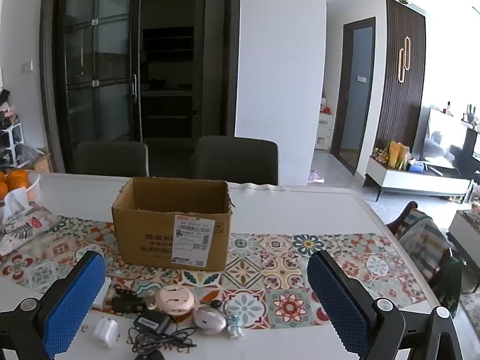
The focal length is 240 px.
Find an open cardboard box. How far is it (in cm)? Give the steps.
Pixel: (172, 225)
Edge pixels: (113, 219), (230, 227)
Span in the image = √((230 - 113)² + (227 - 219)²) = 117 px
Physical span ≈ 23.3 cm
Distance = focal length × physical span / span in the image = 240 × 23.3 / 117 = 47.8 cm
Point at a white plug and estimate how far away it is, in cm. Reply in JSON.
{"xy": [105, 332], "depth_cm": 31.9}
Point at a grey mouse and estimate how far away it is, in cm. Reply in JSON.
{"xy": [209, 320], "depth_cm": 37.3}
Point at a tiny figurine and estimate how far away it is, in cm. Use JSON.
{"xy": [234, 325], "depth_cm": 37.3}
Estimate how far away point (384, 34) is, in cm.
181.8
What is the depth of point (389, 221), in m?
1.88
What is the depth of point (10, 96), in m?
1.61
